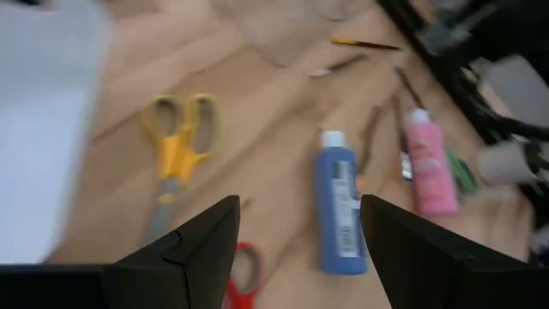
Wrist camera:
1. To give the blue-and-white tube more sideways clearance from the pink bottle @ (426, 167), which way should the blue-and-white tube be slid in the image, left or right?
left
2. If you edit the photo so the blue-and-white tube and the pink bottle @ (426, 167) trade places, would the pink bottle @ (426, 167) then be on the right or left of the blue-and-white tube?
left
